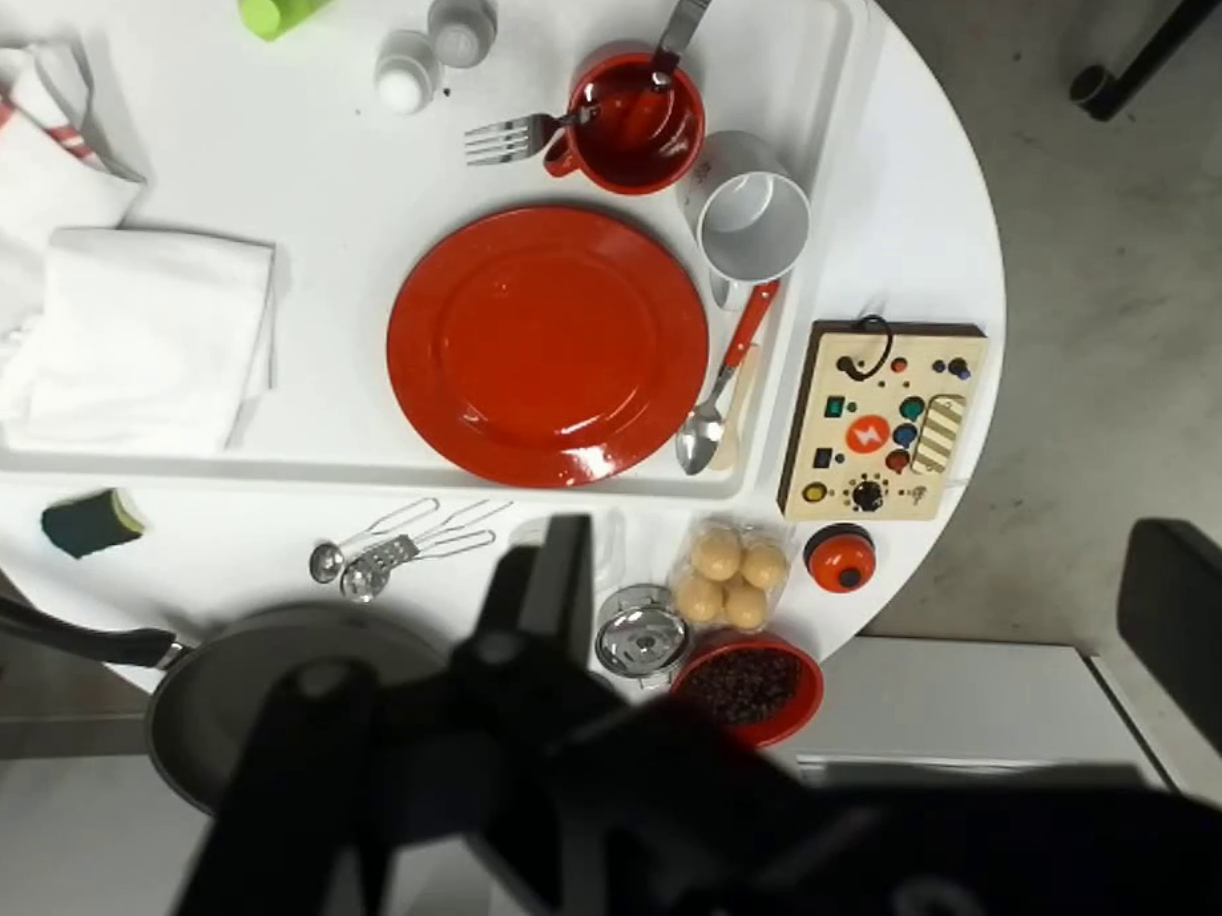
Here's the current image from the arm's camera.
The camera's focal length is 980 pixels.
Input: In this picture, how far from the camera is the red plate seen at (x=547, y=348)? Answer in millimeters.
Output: Roughly 786 mm
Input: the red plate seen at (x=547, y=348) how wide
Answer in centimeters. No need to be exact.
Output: Roughly 25 cm
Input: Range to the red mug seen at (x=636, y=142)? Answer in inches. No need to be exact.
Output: Roughly 27 in
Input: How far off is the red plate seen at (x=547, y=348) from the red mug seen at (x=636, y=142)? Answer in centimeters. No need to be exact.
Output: Roughly 19 cm
